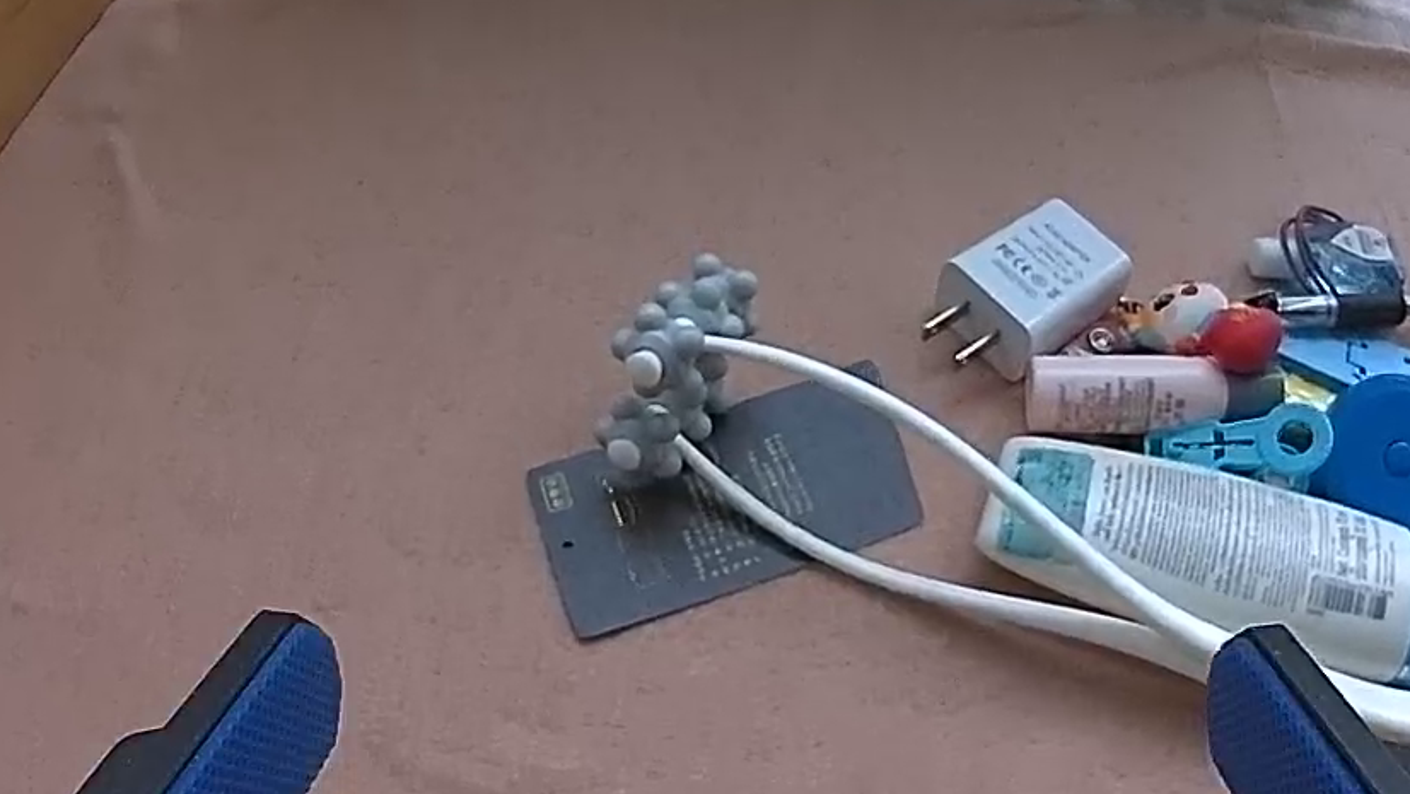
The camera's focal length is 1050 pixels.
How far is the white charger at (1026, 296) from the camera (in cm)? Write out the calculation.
True size ≈ 3.8 cm
Edges: (981, 240), (1064, 344)
Size in the image = √((1064 - 981)² + (344 - 240)²) = 133 px
Depth = focal length × true size / size in the image = 1050 × 3.8 / 133 = 30.0 cm
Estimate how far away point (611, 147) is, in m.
0.344
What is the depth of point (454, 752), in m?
0.219
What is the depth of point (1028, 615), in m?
0.237
